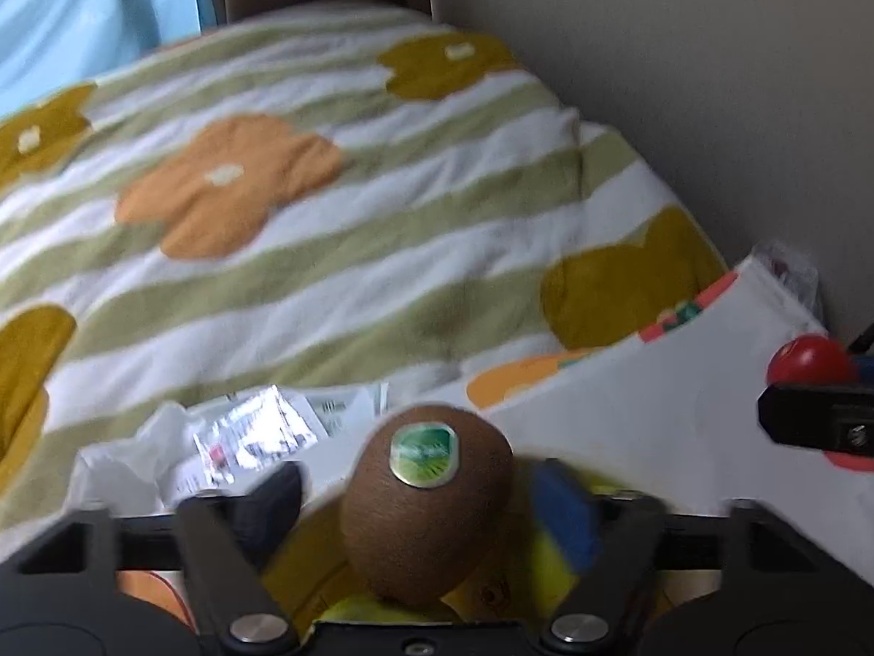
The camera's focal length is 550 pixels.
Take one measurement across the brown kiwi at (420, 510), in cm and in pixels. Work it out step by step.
Real span ≈ 5.4 cm
Endpoints: (388, 598), (459, 409)
Span in the image = √((459 − 388)² + (598 − 409)²) = 202 px
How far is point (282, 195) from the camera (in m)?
0.606
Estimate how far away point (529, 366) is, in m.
0.281
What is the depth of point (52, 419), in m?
0.420
